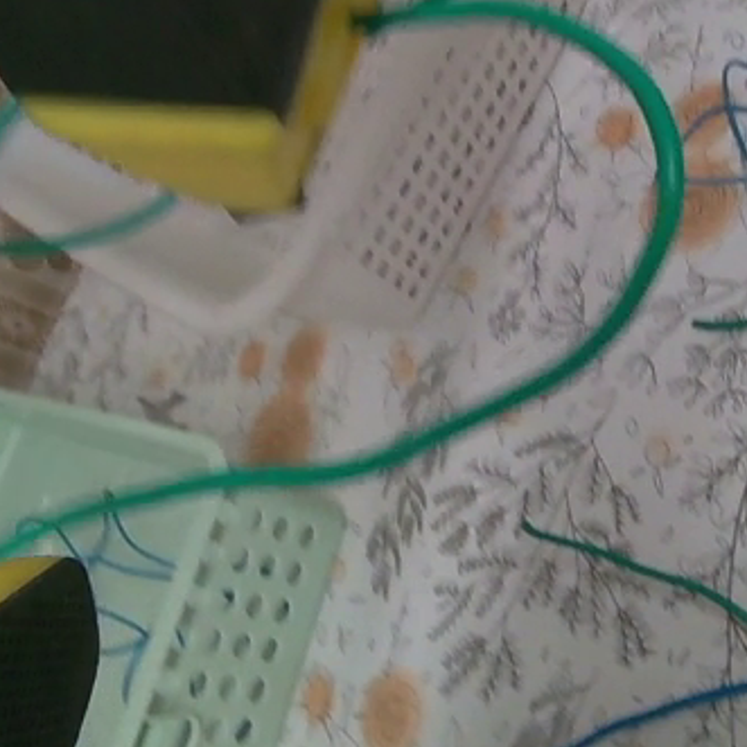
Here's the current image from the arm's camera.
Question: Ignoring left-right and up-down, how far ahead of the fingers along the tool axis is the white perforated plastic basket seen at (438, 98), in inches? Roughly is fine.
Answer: 11 in

